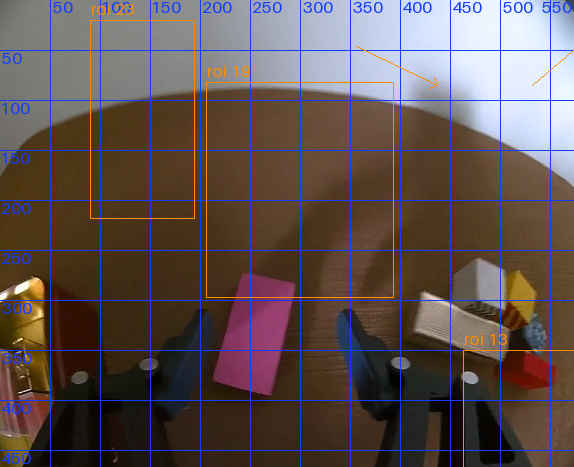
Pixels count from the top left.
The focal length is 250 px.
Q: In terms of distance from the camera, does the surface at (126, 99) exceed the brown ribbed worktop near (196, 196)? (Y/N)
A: Y
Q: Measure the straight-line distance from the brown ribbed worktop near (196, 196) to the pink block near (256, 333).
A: 12.7 centimetres
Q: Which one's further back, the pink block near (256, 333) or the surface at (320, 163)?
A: I think the surface at (320, 163).
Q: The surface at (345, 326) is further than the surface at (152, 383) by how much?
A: 3.7 centimetres farther.
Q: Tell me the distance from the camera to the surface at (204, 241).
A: Somewhere near 18.4 centimetres.
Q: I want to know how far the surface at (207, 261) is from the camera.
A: That's 17.7 centimetres.
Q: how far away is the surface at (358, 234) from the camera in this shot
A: Roughly 19.4 centimetres.
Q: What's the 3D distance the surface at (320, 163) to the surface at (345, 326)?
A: Approximately 16.7 centimetres.
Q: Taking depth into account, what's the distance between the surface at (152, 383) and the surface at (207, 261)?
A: About 11.8 centimetres, straight-line.
